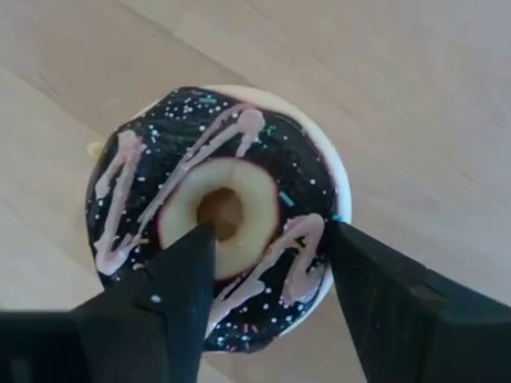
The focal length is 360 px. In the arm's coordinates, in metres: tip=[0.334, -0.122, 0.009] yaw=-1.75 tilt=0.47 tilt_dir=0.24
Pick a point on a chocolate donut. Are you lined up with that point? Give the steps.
Chocolate donut: pixel (211, 195)
Spot straight below the gripper: (278, 245)
Offset right in the picture ~ -0.019 m
Offset up in the picture ~ 0.015 m
Picture right, in the arm's axes = (cos(yaw), sin(yaw)) = (cos(-1.75), sin(-1.75)) = (-0.178, -0.984)
Picture up, in the arm's axes = (-sin(yaw), cos(yaw)) = (0.984, -0.178)
Move = offset right * picture right + offset up * picture up = -0.019 * (-0.178, -0.984) + 0.015 * (0.984, -0.178) = (0.018, 0.016) m
Goal = tip + move = (0.334, -0.122) + (0.018, 0.016) = (0.352, -0.106) m
Distance to move = sqrt(0.018**2 + 0.016**2) = 0.024 m
Lined up (within 0.02 m)? 0.024 >= 0.02, so no
